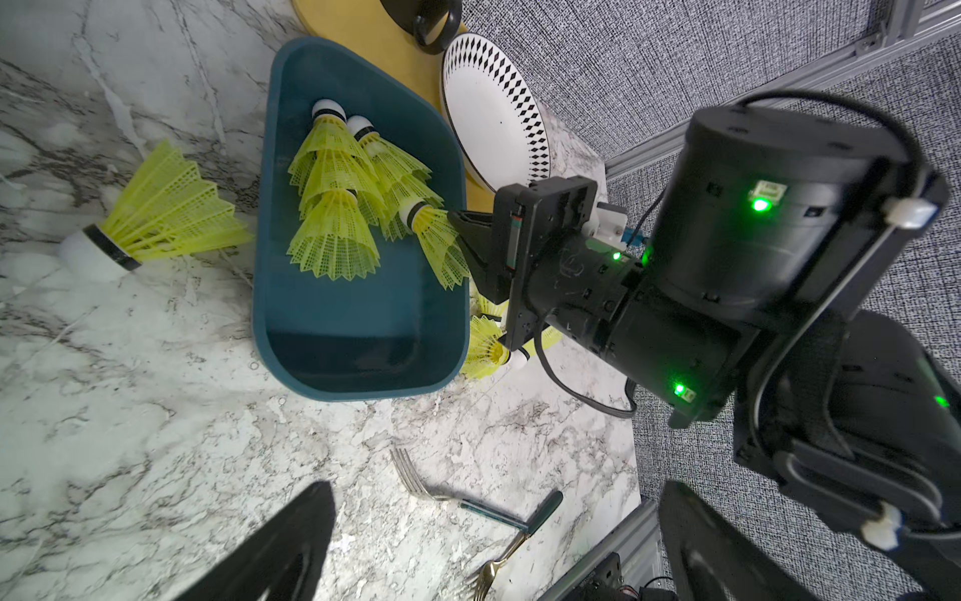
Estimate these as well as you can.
If arms enter from the left and right edges of the photo and the nearer arm always does the grasp, should the left arm take the neon yellow shuttlecock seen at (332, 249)?
A) no
B) yes
B
Would swinging the camera left bring the neon yellow shuttlecock closer to the middle of the image?
A) yes
B) no
A
